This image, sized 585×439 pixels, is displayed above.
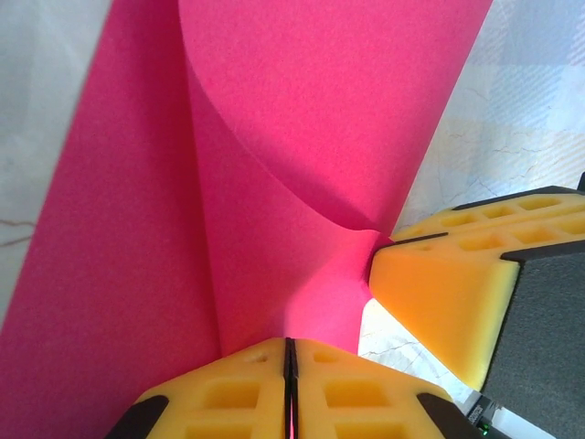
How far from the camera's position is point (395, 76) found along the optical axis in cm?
9.1

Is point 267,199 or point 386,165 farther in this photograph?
point 386,165

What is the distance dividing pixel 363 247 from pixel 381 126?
0.034 metres

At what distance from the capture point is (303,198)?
8.2 cm

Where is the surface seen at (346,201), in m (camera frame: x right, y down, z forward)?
(0.015, -0.005, 0.093)

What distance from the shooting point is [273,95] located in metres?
0.067

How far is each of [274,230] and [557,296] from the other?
64 millimetres

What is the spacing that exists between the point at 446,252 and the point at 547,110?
0.187 m

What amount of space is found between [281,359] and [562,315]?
0.206 ft

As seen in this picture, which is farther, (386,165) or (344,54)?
(386,165)

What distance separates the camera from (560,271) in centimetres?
7.6

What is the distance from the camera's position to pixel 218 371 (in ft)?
0.235

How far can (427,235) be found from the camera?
0.360 feet

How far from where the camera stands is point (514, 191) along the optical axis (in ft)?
0.724

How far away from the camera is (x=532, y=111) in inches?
7.67

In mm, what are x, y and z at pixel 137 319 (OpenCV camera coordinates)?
(-26, 17, 61)

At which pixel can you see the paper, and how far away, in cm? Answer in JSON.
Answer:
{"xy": [302, 137], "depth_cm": 7.6}

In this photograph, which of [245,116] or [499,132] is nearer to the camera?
[245,116]
